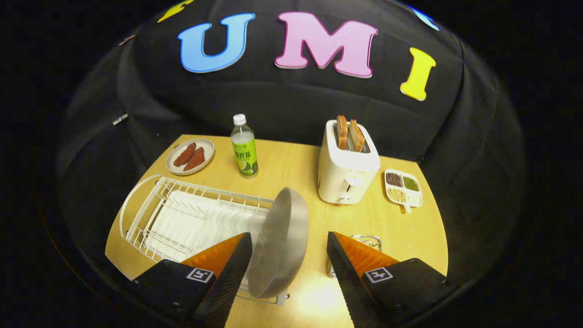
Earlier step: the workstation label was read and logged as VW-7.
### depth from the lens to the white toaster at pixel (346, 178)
0.321 m.

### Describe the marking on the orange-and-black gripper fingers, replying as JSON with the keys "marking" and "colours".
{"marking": "square tag pattern", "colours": ["black", "white"]}

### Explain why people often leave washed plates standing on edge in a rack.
Standing them on edge lets the water run off and air reach both sides so they dry faster.

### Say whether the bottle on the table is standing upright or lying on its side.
The bottle is standing upright.

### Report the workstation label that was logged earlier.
VW-7

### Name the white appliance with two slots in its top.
A toaster

